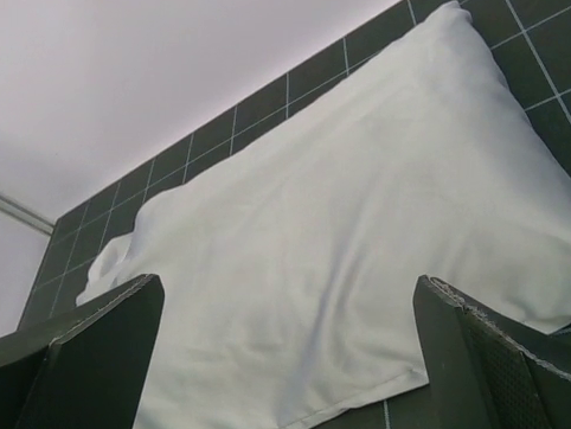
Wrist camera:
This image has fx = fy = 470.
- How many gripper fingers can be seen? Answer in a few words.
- Two fingers
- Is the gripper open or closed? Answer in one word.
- Open
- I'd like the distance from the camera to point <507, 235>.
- 11.8 inches
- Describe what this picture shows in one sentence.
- A large white cloth lies spread out on a dark tiled surface beside a pale wall, with two dark gripper fingers at the bottom of the view.
